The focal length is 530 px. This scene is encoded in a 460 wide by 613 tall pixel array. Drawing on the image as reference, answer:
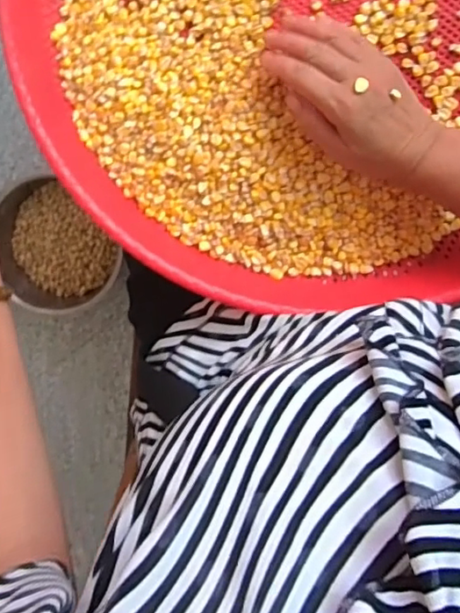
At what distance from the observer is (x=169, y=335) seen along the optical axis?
18.57 inches

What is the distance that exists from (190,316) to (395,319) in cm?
18.0

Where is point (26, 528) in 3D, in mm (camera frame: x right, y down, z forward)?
(-126, 125, 407)

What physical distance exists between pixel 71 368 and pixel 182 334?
573 millimetres

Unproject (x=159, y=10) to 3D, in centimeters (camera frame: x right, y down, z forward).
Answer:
(-5.8, -23.6, 38.0)

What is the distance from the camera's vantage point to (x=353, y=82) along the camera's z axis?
326 mm

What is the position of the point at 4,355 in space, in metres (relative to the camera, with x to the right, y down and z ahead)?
(-0.161, 0.024, 0.428)

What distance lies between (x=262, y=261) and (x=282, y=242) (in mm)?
21

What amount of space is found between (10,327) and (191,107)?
21.4cm

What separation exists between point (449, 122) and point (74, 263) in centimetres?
64.2

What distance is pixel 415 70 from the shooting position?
37.6 cm

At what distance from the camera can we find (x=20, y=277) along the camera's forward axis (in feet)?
2.988

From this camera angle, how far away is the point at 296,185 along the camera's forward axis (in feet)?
1.332

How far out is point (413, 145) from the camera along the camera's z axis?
13.71 inches

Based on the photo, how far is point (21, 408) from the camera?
1.389 feet

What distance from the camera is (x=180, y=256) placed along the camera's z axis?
0.426 m

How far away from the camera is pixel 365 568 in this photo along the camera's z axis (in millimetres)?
228

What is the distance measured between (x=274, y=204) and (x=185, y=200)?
70 millimetres
